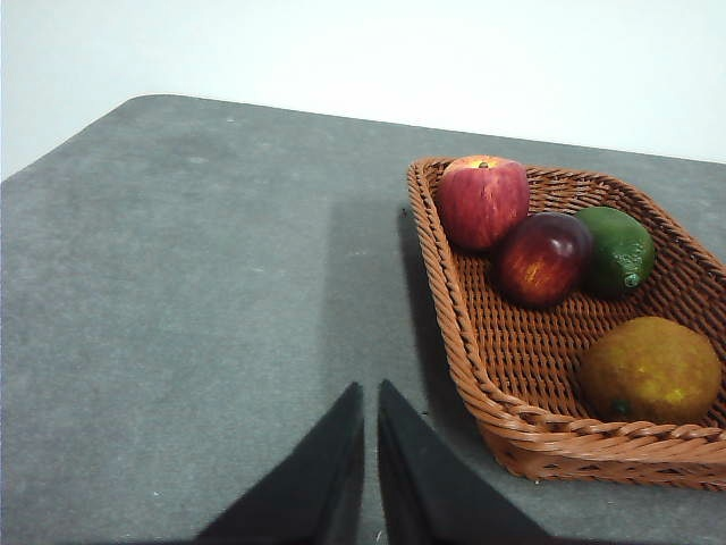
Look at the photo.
The real-world width of the dark red round fruit at [540, 257] is close to 6.9 cm.
In this image, the depth of the golden oval fruit at [650, 370] is roughly 25.0 cm.
The red apple at [482, 201] is at a depth of 37.0 cm.
A string stretched from the wicker basket at [446, 281] to the green fruit at [618, 250] would measure 14.7 cm.
